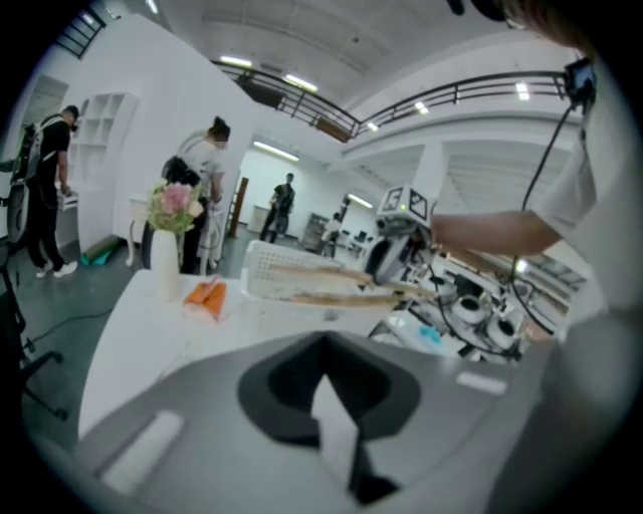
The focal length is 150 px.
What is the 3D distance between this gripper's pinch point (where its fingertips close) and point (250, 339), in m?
0.210

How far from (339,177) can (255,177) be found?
7.797 feet

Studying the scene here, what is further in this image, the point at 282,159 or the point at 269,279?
the point at 282,159

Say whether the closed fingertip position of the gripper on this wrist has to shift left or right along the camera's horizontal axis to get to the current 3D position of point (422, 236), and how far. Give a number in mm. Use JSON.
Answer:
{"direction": "right", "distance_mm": 168}

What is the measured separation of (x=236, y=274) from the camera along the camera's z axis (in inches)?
70.85

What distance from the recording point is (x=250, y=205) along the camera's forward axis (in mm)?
3643

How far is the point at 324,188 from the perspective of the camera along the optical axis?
419.8cm

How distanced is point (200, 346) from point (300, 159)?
4513 mm

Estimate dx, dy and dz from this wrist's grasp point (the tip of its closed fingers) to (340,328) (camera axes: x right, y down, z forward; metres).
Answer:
(0.028, 0.097, 0.194)

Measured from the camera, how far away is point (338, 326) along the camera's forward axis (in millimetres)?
298

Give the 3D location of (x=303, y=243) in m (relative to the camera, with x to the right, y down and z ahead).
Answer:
(-0.570, -0.430, 4.397)

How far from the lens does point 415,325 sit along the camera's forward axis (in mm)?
1650

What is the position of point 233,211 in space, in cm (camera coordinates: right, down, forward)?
(-190.4, -99.5, 286.7)

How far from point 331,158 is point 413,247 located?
3798mm

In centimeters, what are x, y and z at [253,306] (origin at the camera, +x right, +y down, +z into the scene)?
(-10.3, 7.2, 20.8)

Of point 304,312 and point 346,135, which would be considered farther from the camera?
point 346,135

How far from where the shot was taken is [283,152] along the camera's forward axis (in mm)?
3375

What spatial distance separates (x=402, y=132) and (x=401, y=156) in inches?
14.27

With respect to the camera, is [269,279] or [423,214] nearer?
[423,214]

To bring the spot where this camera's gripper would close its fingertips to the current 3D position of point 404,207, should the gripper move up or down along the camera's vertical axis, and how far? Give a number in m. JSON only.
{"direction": "up", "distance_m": 0.140}

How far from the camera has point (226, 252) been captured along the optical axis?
221.1 cm

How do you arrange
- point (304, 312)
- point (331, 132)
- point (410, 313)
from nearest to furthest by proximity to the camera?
point (304, 312) → point (410, 313) → point (331, 132)

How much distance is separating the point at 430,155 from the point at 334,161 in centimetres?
259.9

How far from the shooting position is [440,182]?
119.1 centimetres

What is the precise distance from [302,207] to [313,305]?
426.8cm

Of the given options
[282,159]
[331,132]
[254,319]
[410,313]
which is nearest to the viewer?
[254,319]

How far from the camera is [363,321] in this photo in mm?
323
